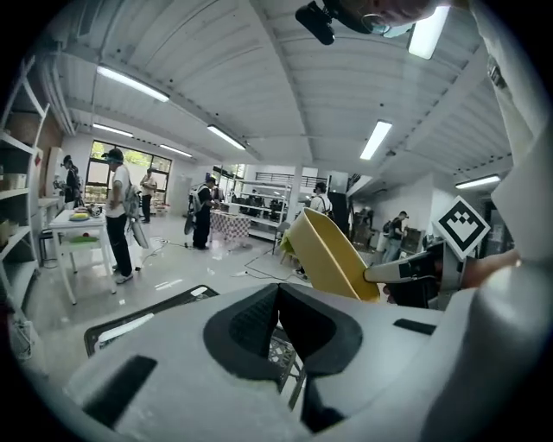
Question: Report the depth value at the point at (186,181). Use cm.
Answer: About 483.4 cm.

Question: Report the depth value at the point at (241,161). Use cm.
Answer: About 458.0 cm.

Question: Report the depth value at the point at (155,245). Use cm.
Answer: About 204.1 cm.

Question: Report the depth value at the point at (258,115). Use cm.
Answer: About 216.6 cm.

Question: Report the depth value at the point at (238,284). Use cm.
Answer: About 167.0 cm.

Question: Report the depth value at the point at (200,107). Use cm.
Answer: About 190.1 cm.

